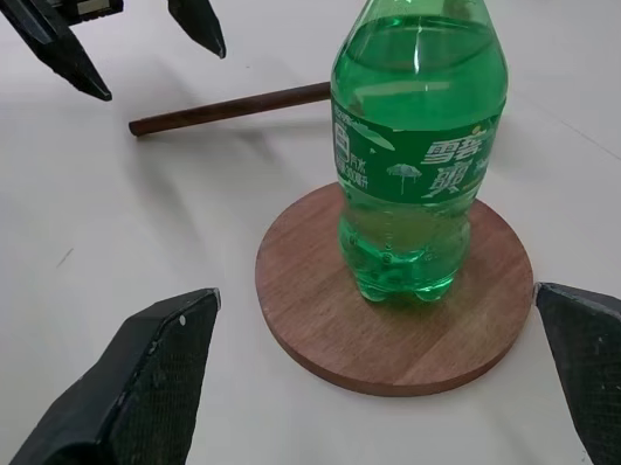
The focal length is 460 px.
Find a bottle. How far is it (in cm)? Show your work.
Location: (416, 154)
Opposite edges: (333, 140), (492, 140)
Apparent size = 492 - 333 = 159 px
Real size ≈ 5.4 cm
Depth = focal length · real size / apparent size = 460 · 5.4 / 159 = 15.6 cm
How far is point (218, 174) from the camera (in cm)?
30.3
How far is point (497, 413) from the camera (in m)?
0.194
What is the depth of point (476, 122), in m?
0.144
